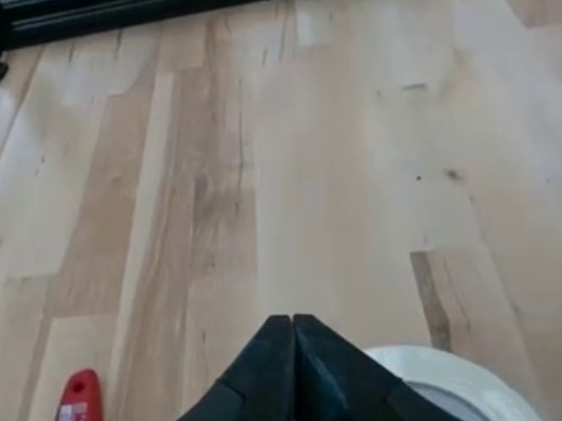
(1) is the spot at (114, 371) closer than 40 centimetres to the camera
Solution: yes
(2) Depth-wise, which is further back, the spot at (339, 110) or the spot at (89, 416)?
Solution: the spot at (339, 110)
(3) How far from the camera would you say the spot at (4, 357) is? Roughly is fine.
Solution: 30 centimetres
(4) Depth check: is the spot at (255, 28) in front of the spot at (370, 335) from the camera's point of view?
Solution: no
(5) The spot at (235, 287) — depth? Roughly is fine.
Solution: 31 centimetres
